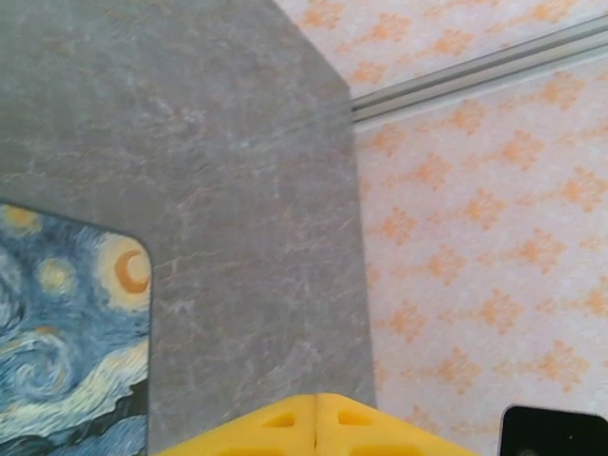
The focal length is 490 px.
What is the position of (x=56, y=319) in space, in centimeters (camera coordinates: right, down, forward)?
(-9.3, 3.4, 18.1)

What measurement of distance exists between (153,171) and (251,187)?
0.122 metres

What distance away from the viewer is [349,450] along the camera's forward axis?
69 millimetres

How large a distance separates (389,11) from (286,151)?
0.775 ft

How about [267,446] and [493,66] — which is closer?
[267,446]

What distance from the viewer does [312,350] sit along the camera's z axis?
1.625ft

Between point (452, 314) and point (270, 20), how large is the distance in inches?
17.09

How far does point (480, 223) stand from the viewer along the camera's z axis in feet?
2.172

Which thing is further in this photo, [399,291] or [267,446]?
[399,291]

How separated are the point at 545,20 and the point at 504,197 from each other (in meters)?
0.232

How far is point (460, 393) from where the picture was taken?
615 millimetres

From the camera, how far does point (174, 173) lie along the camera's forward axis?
366 millimetres

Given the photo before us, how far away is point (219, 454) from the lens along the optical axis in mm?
69

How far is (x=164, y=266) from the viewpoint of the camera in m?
0.338

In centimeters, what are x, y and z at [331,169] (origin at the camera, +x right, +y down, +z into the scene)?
(3.6, -7.4, 62.5)

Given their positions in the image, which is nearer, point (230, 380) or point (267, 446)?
point (267, 446)

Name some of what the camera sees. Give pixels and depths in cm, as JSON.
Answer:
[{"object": "painted mat", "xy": [20, 363], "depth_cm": 16.6}]

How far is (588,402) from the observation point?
21.47 inches
